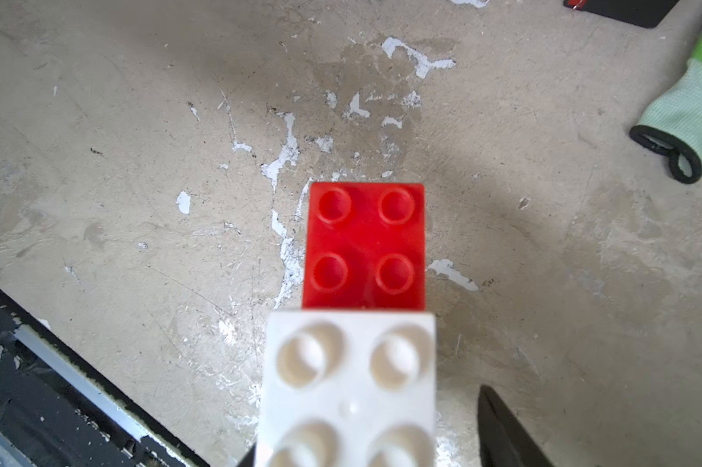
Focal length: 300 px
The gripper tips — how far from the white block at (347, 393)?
0.045 metres
